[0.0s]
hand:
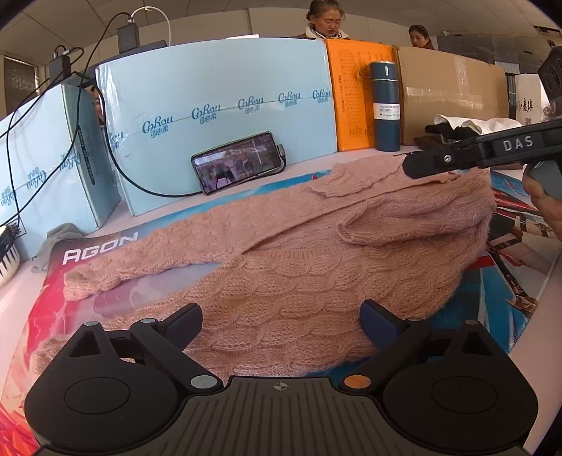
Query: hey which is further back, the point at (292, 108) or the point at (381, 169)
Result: The point at (292, 108)
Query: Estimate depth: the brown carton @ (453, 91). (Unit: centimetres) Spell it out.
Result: Fifty-two centimetres
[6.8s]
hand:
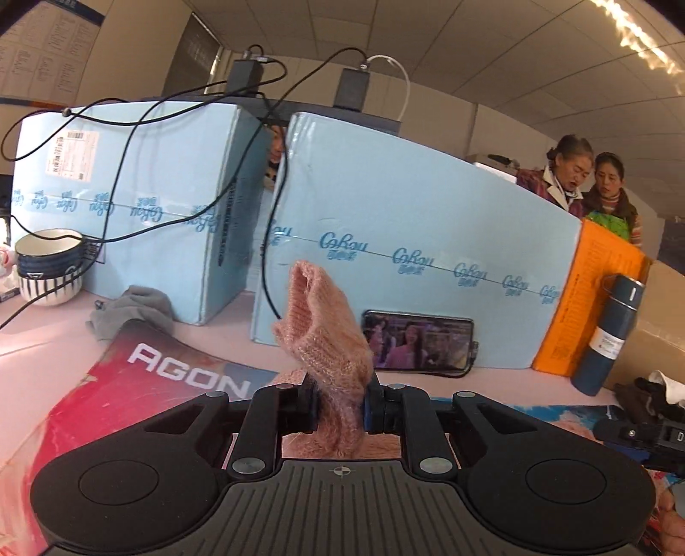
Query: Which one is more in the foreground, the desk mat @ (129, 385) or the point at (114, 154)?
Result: The desk mat @ (129, 385)
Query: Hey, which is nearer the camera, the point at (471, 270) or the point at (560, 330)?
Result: The point at (471, 270)
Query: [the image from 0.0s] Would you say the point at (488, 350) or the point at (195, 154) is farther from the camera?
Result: The point at (195, 154)
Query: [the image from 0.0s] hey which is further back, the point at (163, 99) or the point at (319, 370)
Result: The point at (163, 99)
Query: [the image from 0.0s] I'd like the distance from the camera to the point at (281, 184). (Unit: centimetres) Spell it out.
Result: Forty-one centimetres
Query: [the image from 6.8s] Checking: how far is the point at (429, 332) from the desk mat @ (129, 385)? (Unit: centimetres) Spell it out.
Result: Thirty-five centimetres
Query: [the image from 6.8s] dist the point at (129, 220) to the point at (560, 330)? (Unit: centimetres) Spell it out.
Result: Sixty-nine centimetres
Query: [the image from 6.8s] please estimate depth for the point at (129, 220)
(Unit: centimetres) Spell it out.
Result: Thirty-four centimetres
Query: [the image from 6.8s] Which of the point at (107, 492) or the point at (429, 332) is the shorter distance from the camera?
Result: The point at (107, 492)
